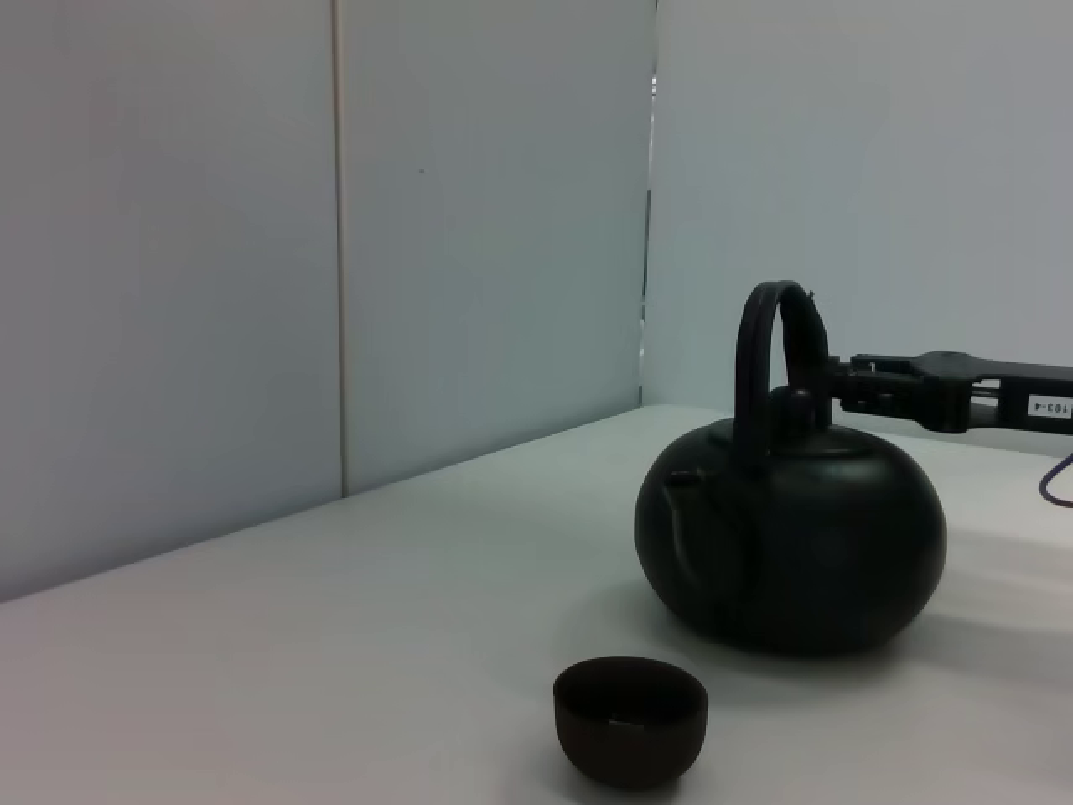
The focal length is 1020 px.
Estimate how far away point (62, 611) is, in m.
0.477
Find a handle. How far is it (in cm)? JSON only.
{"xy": [763, 336], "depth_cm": 42.1}
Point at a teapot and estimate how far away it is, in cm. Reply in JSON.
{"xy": [788, 537], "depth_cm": 40.1}
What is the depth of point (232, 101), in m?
0.550
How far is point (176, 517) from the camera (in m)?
0.561
